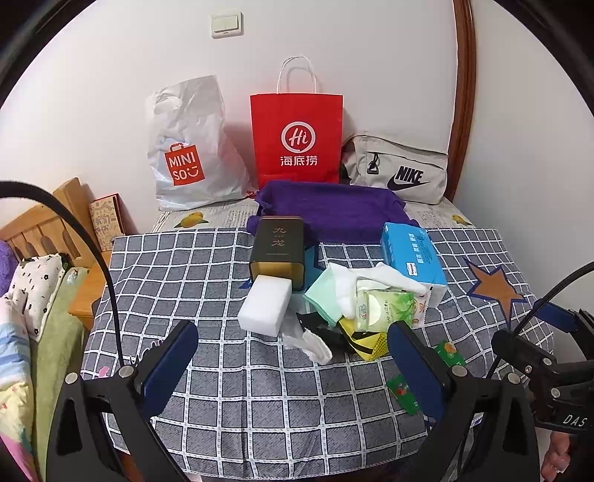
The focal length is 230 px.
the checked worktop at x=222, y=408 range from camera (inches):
9
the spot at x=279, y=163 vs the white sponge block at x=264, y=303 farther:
spot at x=279, y=163
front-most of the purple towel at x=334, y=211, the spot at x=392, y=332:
spot at x=392, y=332
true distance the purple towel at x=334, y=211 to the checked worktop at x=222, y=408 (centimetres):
46
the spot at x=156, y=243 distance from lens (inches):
16
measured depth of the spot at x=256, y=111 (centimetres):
47
